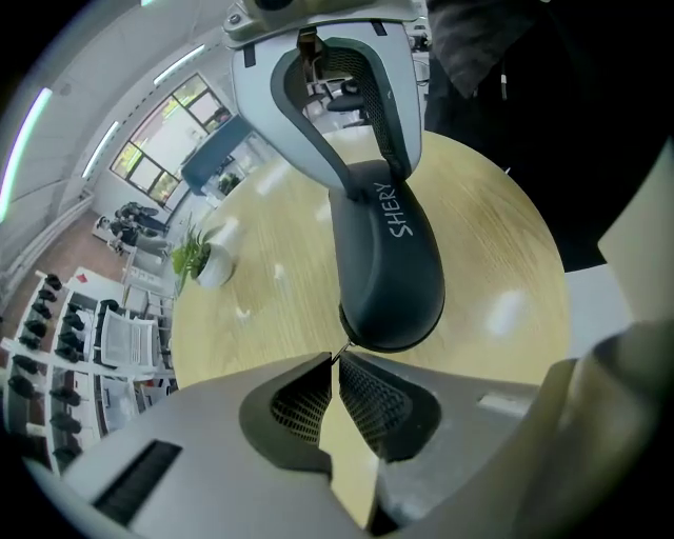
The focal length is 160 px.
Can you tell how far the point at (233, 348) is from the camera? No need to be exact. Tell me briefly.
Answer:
17 cm.
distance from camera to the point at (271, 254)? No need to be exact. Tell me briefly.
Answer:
I'd say 19 cm.
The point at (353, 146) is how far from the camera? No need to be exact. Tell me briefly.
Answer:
It's about 22 cm away.
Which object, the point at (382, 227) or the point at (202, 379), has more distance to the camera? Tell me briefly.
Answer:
That would be the point at (202, 379).
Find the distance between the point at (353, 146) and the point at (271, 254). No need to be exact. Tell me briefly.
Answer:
~22 cm
